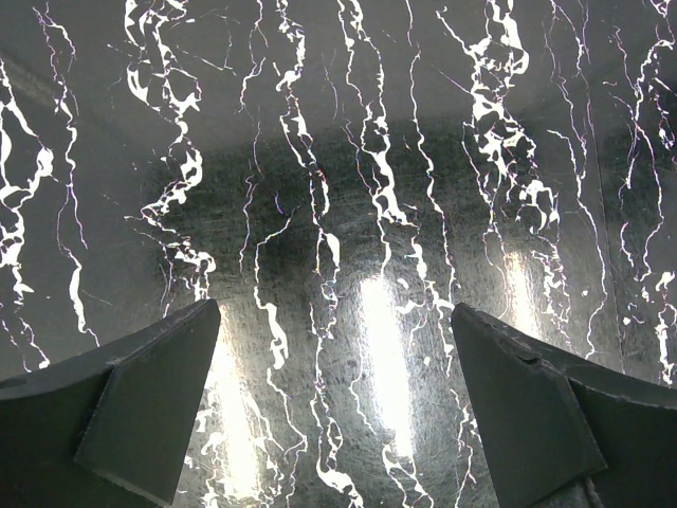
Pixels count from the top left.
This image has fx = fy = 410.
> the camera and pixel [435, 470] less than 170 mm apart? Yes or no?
no
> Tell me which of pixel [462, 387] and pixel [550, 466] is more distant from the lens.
pixel [462, 387]
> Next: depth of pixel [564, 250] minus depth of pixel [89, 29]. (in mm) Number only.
52
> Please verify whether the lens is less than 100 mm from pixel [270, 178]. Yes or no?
no
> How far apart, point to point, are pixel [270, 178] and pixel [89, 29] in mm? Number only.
174
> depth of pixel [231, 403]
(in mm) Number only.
323
